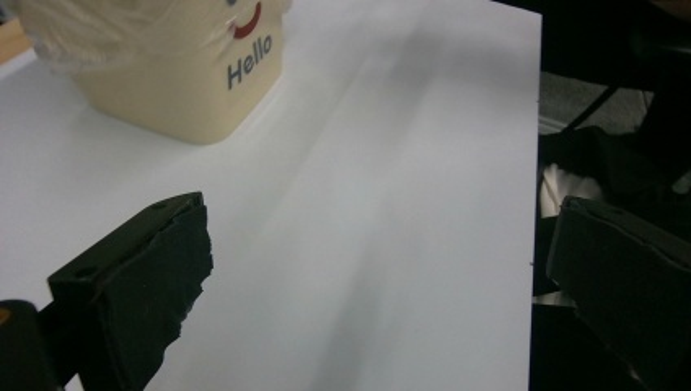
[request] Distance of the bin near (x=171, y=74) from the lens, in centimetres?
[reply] 23.8
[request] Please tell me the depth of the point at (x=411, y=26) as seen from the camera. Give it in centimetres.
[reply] 43.9
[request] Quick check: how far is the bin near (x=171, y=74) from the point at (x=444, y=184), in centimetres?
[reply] 22.0
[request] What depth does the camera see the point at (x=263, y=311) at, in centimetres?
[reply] 21.9
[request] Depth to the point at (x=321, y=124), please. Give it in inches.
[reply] 12.7
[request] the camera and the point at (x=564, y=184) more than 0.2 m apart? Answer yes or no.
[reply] Yes
